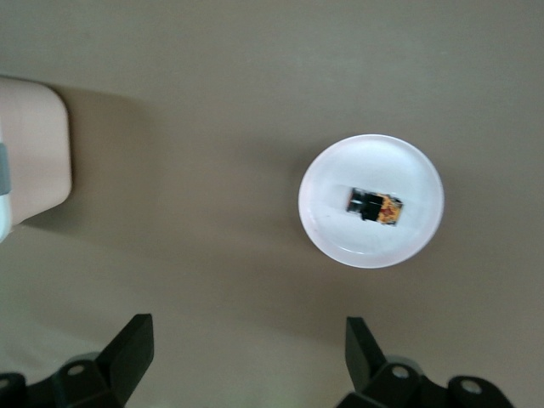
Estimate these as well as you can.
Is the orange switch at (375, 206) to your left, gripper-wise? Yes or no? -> No.
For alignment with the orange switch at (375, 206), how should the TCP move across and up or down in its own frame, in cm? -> 14.4cm right, then 2.7cm up.
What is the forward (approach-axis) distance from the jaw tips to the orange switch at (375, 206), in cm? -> Approx. 26.5cm.
